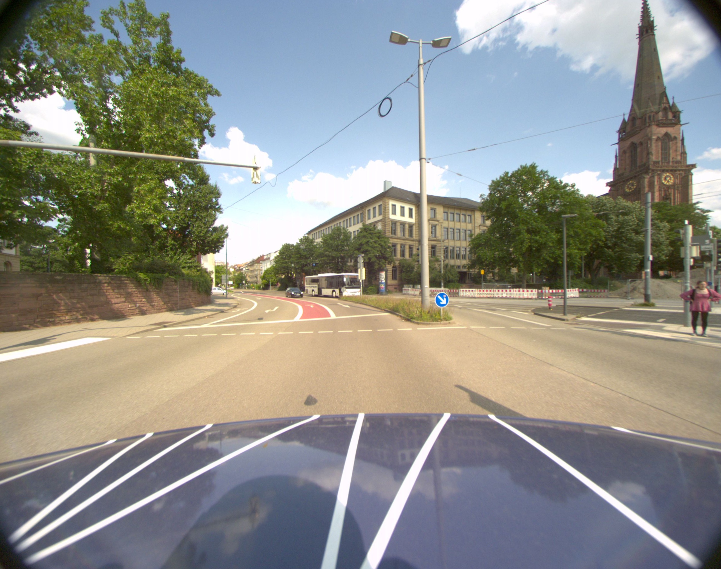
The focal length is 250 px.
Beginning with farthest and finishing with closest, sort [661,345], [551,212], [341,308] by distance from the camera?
[551,212]
[341,308]
[661,345]

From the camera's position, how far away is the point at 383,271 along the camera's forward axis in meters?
43.3

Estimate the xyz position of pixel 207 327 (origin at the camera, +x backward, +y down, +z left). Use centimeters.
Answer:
(-1205, 189, 736)

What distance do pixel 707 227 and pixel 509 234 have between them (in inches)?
1811

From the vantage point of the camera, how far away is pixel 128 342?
9069 mm

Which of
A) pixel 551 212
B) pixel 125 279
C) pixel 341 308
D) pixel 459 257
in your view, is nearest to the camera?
pixel 125 279

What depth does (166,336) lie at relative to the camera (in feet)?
32.3

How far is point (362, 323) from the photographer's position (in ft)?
37.0

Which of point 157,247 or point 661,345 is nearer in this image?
point 661,345

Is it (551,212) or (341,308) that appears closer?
(341,308)

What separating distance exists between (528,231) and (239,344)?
47.3 m

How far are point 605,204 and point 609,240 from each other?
237 inches

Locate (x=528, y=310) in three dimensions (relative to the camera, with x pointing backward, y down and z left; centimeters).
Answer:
(-1669, 154, -1098)

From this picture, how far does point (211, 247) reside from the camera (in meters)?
29.2

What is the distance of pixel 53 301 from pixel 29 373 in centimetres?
796

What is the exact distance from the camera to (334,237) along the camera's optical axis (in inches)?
2159

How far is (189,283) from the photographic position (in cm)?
2011

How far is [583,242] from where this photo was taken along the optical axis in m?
36.2

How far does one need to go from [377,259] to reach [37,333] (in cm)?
4199

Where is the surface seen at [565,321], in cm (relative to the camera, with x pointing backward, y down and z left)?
(-1128, 153, -906)

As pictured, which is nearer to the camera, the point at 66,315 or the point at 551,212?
the point at 66,315

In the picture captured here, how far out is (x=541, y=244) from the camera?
3654 cm

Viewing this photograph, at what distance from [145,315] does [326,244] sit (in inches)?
1595
